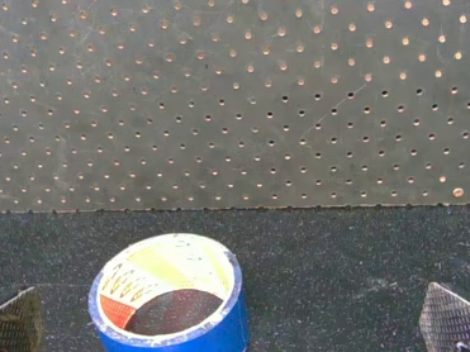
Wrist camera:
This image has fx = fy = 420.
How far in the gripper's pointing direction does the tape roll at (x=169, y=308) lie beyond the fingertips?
Around 135 mm.
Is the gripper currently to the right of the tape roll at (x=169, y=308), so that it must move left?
Yes.
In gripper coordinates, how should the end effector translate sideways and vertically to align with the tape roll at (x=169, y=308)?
Left by 47 mm and down by 153 mm.
